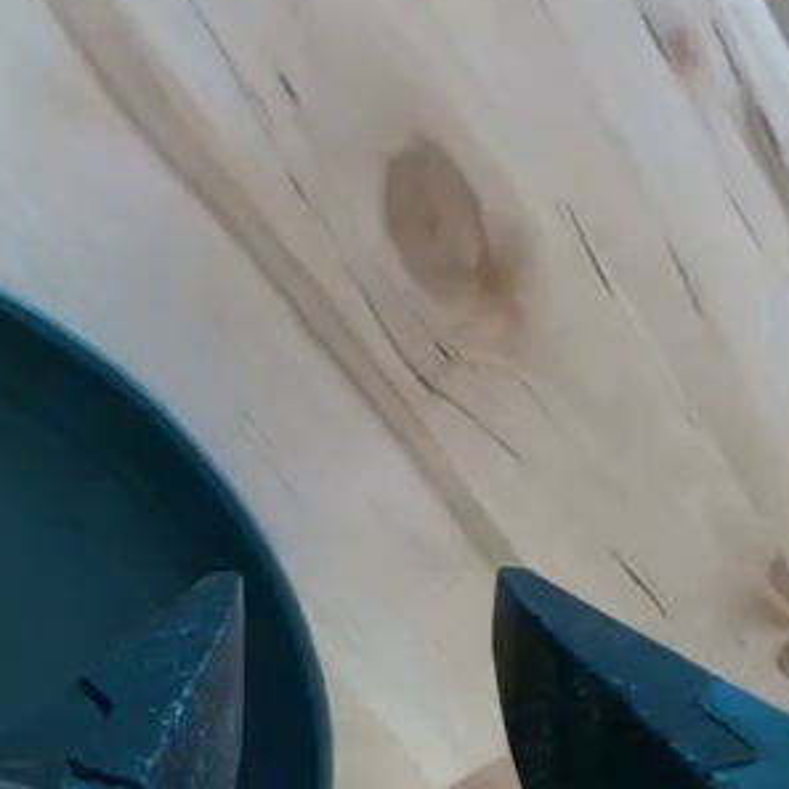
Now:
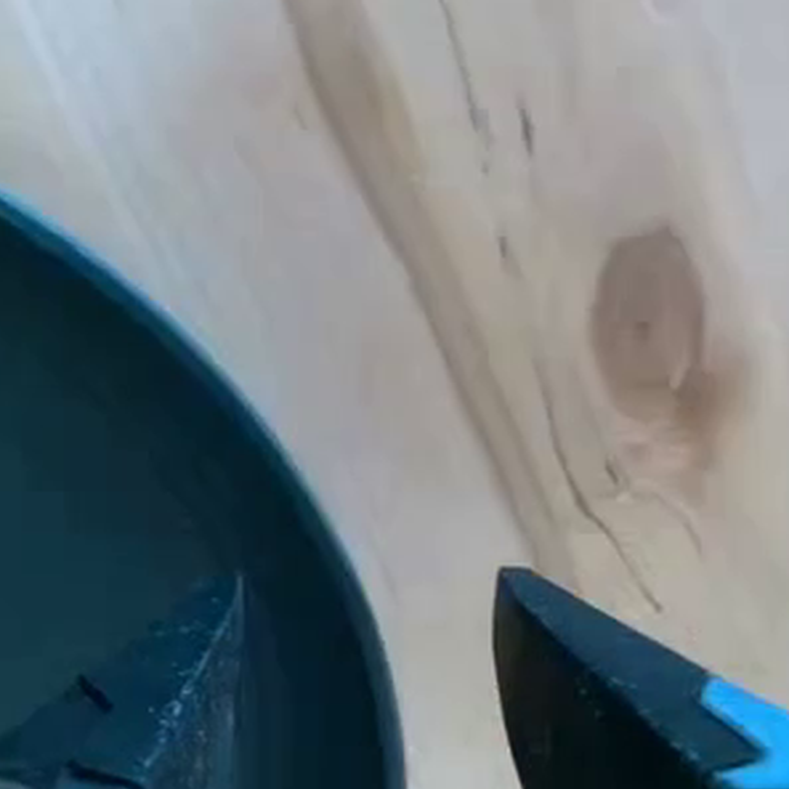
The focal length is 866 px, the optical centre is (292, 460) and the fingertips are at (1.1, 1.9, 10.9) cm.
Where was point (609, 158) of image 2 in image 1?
[361, 91]
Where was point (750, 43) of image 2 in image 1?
out of view
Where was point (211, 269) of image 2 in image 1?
[65, 259]
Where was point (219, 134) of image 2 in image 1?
[44, 146]
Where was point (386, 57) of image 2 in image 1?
[157, 51]
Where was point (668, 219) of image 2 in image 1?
[424, 130]
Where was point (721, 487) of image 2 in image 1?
[540, 344]
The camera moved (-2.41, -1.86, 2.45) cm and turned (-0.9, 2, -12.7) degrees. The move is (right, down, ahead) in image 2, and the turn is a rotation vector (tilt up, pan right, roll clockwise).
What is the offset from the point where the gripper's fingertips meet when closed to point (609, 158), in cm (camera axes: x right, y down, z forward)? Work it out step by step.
Match in image 1: (361, 91)
Lens distortion: small
Without the rotation = (361, 91) rotated by (0.9, -2, 12.7) degrees = (412, 97)
Shift in x = 412 − 609 = -197 px
Pixels from centre = 412 − 292 = 120 px
Depth = (focal length × move right − pixels from centre × move ahead) / shift = (866 × (-2.41) − 120 × 2.45) / (-197) = (-2087.06 − 294) / (-197) = -2381.06 / (-197) = 12.1 cm
Right of the camera = (x − centre x) × depth / focal length = (609 − 292) × 12.1 / 866 = 4.4 cm
Down from the camera = (y − centre y) × depth / focal length = (158 − 460) × 12.1 / 866 = -4.2 cm
Offset = (right, down, depth) − fingertips = (4.4, -4.2, 12.1) − (1.1, 1.9, 10.9) = (3.3, -6.1, 1.2) cm
Would the fingertips close on that exact spot? no
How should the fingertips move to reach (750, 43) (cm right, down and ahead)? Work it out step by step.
Match in image 1: out of view, so can't triangulate
Depth by eye ≈ 11.7 cm
Right of the camera = (x − centre x) × depth / focal length = (750 − 292) × 11.7 / 866 = 6.2 cm
Down from the camera = (y − centre y) × depth / focal length = (43 − 460) × 11.7 / 866 = -5.6 cm
Offset = (right, down, depth) − fingertips = (6.2, -5.6, 11.7) − (1.1, 1.9, 10.9) = (5.1, -7.5, 0.8) cm
Would the fingertips close on that exact spot? no
